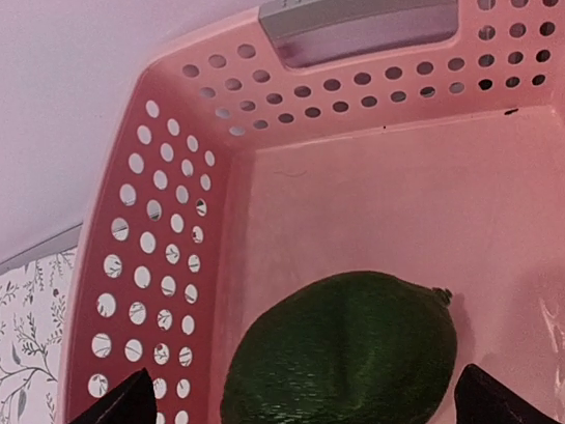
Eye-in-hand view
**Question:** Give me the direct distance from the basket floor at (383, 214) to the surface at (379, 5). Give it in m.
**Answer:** 0.092

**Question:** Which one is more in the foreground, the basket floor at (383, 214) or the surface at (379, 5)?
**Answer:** surface at (379, 5)

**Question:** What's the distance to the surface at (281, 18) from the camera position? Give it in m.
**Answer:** 0.128

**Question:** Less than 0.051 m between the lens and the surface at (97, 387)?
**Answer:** No

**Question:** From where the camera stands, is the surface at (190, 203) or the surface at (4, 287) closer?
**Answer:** surface at (190, 203)

